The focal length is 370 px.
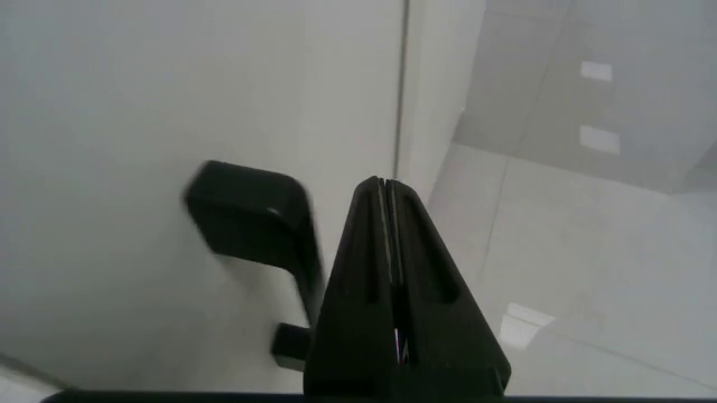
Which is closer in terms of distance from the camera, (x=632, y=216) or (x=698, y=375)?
(x=698, y=375)

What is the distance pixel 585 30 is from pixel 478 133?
0.371m

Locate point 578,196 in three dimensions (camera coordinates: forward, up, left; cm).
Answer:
(109.1, 1.6, -65.9)

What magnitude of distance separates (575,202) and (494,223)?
27.1 cm

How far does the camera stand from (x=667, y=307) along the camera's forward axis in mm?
842

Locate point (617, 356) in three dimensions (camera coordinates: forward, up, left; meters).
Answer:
(0.764, -0.325, -0.545)

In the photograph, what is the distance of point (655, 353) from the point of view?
76.9 cm

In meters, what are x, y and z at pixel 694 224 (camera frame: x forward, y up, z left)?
(1.016, -0.063, -0.936)

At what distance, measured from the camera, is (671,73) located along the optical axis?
827 millimetres

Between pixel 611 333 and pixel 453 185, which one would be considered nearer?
pixel 611 333

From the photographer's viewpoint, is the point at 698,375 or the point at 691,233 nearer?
the point at 698,375

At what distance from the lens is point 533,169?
1.145 m

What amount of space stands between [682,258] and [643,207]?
0.172m

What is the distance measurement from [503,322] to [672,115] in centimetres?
65.4

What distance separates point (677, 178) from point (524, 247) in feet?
1.498

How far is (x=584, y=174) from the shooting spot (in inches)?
42.33

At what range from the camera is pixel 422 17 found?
0.400m

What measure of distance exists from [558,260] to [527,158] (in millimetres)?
335

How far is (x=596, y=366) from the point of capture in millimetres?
750

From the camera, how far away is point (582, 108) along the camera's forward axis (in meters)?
0.951

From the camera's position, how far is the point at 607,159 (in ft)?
3.326
